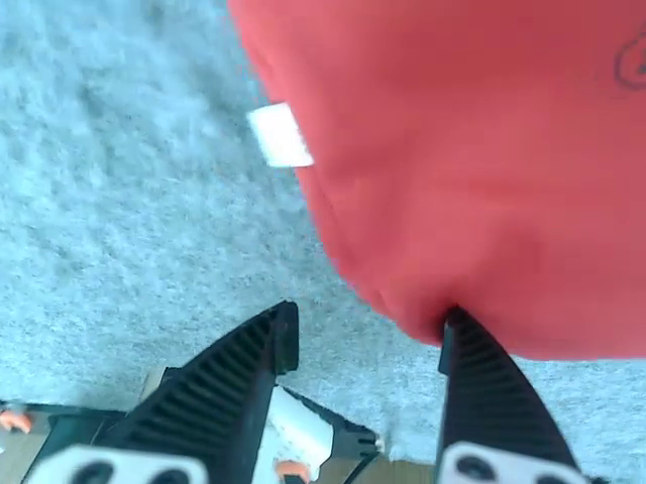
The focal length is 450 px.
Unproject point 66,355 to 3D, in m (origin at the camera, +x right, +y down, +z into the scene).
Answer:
(-0.148, 0.063, 0.254)

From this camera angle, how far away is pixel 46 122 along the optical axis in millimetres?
156

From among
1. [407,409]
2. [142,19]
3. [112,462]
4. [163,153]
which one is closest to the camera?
[112,462]

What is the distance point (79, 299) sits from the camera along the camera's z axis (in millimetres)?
218

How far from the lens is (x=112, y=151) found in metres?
0.160

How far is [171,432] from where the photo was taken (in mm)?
82

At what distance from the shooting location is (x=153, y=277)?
200mm

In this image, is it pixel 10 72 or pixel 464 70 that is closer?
pixel 464 70

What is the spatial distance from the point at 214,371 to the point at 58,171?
0.381 feet

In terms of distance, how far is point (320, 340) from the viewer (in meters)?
0.214

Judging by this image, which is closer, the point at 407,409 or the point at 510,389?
the point at 510,389

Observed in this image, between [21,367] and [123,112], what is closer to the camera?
[123,112]

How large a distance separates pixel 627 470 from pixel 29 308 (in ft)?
1.101

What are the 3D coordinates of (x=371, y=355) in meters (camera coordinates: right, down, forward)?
(0.019, 0.054, 0.218)

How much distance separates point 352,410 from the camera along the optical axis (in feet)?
0.824

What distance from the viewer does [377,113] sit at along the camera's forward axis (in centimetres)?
11.9

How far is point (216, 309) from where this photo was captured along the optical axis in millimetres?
209

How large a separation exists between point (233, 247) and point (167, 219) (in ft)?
0.090

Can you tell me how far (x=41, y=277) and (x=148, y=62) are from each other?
5.06 inches

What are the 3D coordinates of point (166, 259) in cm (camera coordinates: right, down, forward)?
(-7.0, 0.7, 19.1)

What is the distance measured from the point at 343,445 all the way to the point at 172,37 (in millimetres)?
237

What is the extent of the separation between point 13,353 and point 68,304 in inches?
2.91

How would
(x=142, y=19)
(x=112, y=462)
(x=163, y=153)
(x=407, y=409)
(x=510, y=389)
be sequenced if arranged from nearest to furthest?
(x=112, y=462)
(x=510, y=389)
(x=142, y=19)
(x=163, y=153)
(x=407, y=409)
